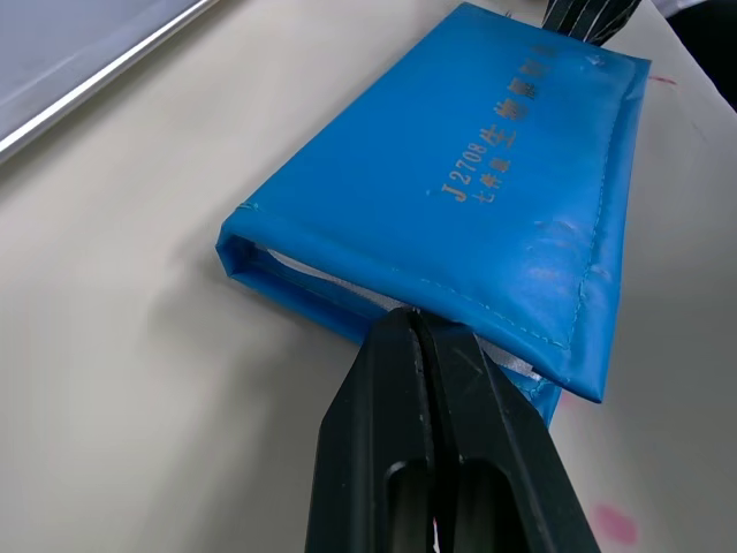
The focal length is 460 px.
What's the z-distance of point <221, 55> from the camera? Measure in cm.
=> About 17.3 cm
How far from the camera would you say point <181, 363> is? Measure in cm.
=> About 10.1 cm
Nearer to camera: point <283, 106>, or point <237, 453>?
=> Point <237, 453>
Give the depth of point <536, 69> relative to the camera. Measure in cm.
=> About 16.4 cm
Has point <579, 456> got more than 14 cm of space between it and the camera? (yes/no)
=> No
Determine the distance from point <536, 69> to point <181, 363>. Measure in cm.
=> About 15.4 cm
